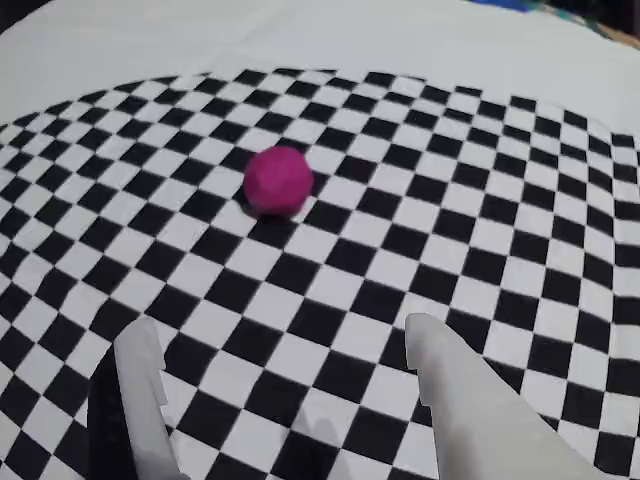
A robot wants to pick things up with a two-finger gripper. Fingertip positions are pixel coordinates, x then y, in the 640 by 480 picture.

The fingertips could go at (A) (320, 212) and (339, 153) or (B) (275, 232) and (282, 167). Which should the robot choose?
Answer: B

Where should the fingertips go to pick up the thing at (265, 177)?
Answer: [[230, 244], [329, 163]]

